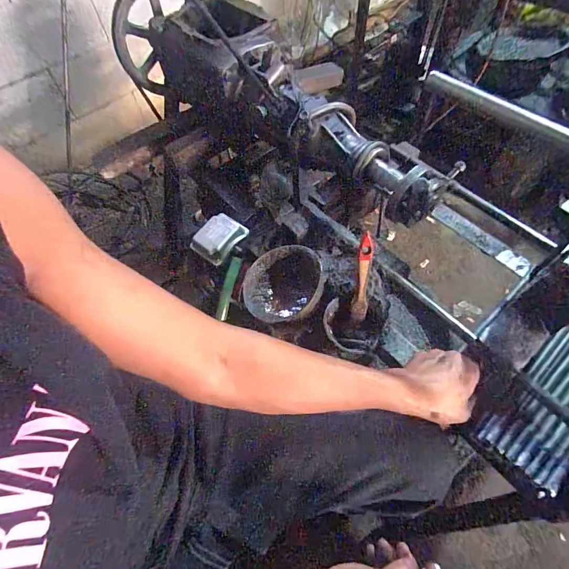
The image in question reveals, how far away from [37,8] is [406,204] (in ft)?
4.67

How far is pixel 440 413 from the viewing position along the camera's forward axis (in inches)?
16.22

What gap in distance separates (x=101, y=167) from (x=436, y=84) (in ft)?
5.30

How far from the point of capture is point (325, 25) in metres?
2.02

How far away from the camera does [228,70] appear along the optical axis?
623 millimetres

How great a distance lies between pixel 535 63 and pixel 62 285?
5.881 ft

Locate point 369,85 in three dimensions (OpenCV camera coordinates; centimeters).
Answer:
(45.8, -107.4, 190.1)

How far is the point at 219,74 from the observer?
0.64 metres

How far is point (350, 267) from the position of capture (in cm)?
53.3

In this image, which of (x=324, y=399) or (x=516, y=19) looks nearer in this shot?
(x=324, y=399)

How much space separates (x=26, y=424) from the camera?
8.95 inches

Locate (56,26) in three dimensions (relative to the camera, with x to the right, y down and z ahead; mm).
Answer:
(-773, -876, 1193)

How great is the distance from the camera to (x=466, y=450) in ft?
1.56

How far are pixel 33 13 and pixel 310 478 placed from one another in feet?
5.25

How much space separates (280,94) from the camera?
599mm

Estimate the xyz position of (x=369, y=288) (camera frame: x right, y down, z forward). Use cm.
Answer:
(12.1, 0.6, 50.3)

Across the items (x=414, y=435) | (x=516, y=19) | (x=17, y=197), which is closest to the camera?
(x=17, y=197)

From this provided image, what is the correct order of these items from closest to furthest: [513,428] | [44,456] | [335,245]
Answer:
[44,456] → [513,428] → [335,245]

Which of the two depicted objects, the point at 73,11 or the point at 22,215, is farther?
the point at 73,11

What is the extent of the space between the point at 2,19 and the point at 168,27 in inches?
35.59

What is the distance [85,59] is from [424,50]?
143.4cm

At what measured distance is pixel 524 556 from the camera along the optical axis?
0.92 meters

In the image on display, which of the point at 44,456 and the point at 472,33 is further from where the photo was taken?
the point at 472,33
